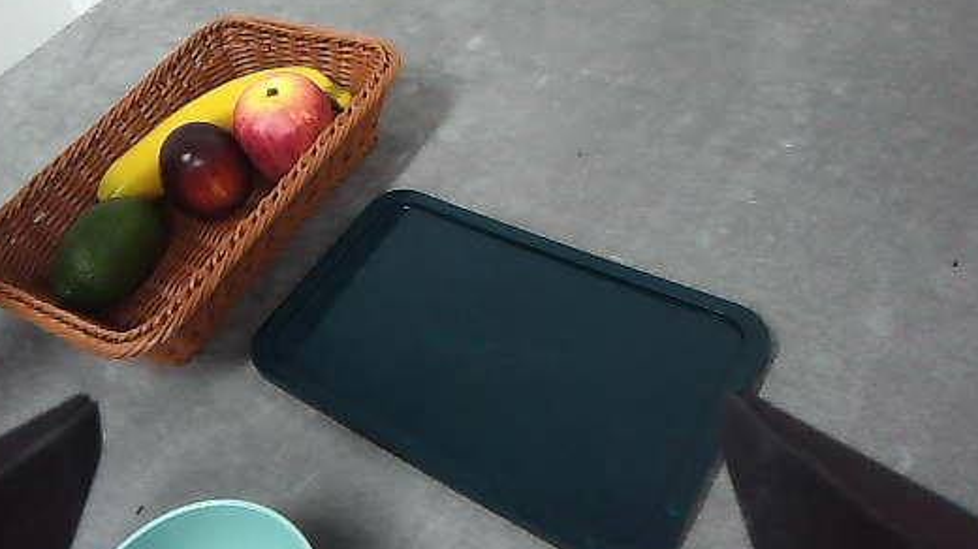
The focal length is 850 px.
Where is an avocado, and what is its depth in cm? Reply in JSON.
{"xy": [110, 247], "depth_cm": 55.5}
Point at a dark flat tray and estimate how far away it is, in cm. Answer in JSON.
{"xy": [508, 367], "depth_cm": 47.9}
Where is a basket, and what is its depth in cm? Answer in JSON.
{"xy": [181, 328], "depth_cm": 49.2}
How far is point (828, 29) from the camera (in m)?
0.63
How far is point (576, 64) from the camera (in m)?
0.66
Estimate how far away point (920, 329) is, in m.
0.45
